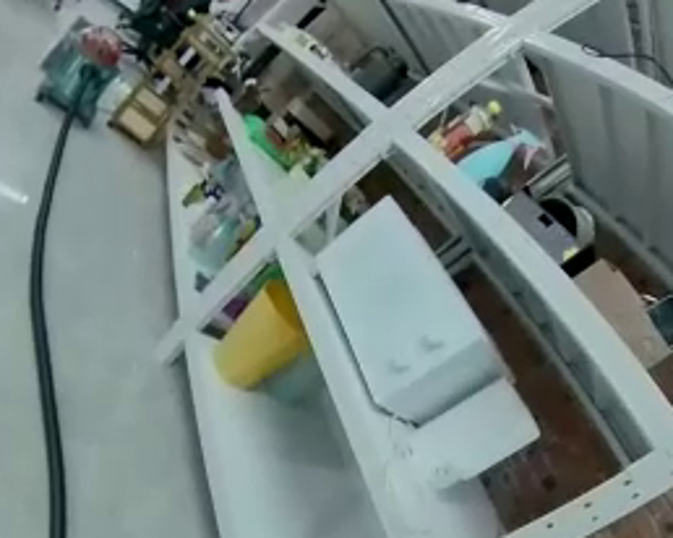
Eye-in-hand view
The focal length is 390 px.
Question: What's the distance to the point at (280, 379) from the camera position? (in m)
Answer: Around 1.24 m

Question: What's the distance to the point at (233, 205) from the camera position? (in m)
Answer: Around 1.55 m

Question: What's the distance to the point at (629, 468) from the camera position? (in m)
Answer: Around 0.40 m

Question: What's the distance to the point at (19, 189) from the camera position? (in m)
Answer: Around 1.33 m

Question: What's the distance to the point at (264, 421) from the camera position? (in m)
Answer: Around 1.14 m

